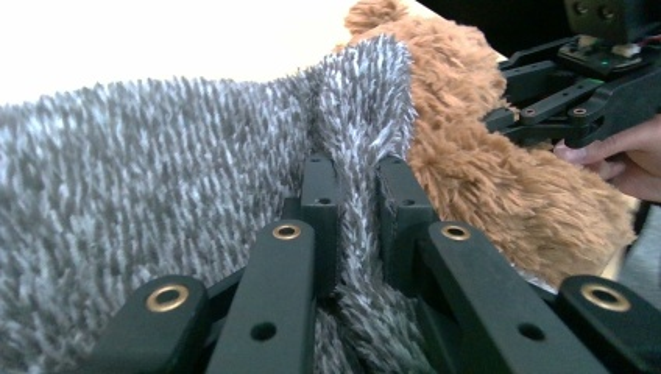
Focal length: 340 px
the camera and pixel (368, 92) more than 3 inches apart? Yes
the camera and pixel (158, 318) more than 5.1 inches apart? No
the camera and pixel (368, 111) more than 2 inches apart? Yes
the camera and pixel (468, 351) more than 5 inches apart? No
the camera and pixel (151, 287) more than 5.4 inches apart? No
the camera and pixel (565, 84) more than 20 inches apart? No
